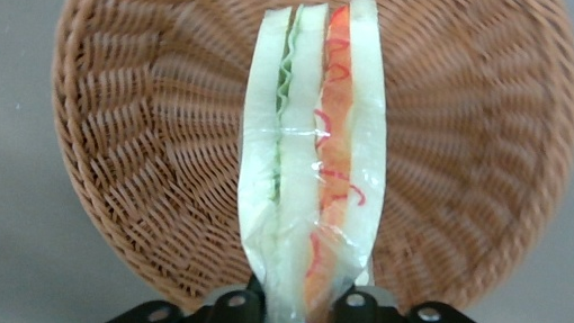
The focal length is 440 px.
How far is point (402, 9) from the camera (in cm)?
26.4
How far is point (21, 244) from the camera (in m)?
0.333
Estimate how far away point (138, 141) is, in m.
0.286
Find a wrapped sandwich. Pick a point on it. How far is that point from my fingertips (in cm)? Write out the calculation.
Where the fingertips would meet: pixel (309, 266), depth ≈ 16.3 cm
Wrapped sandwich: pixel (314, 187), depth ≈ 13.3 cm
Ahead = object depth − fingertip depth = 13.3 − 16.3 = -3.0 cm
Right of the fingertips ≈ 0.4 cm
Down from the fingertips ≈ -3.4 cm
Straight-line distance = √(ahead² + right² + down²) = √((-3.0)² + 0.4² + (-3.4)²) = 4.6 cm
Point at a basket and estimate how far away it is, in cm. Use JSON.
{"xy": [474, 75], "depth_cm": 27.2}
